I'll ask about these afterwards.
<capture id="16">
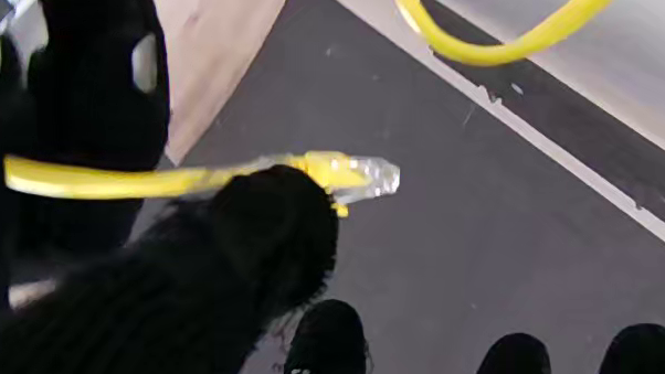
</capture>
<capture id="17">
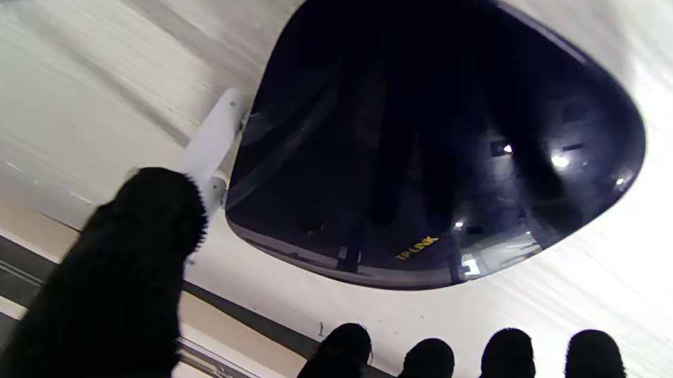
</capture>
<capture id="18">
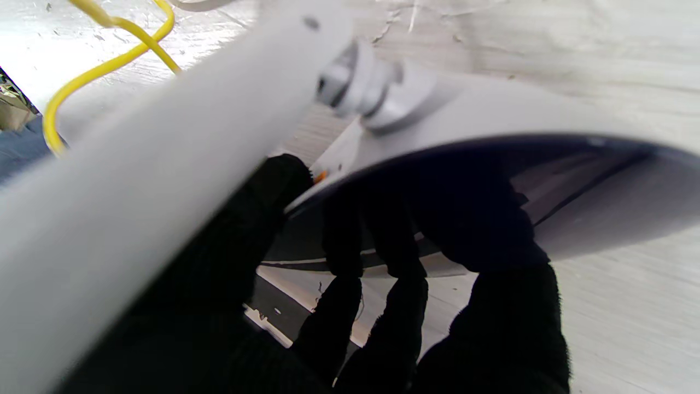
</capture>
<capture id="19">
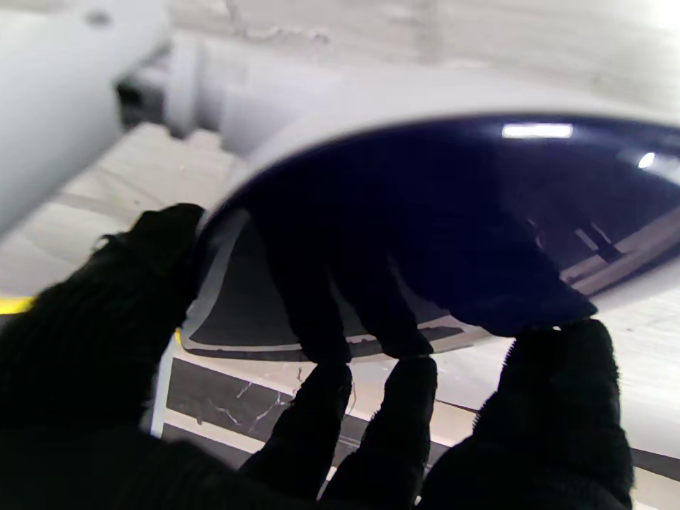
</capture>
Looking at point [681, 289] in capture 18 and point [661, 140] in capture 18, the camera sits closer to point [661, 140] in capture 18.
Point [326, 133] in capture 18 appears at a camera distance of 18.5 cm.
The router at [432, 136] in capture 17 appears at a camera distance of 13.3 cm.
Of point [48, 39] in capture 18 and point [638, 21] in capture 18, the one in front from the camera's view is point [638, 21] in capture 18.
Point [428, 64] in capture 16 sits 61.2 cm from the camera.
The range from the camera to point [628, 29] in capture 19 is 7.4 cm.
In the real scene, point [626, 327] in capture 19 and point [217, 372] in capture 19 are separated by 35.7 cm, point to point.
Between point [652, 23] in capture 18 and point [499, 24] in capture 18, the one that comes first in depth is point [652, 23] in capture 18.
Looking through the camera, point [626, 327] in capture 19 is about 16.6 cm away.
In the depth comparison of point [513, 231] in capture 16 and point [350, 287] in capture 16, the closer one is point [513, 231] in capture 16.
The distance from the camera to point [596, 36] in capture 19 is 7.6 cm.
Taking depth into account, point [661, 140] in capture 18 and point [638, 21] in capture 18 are 4.1 cm apart.
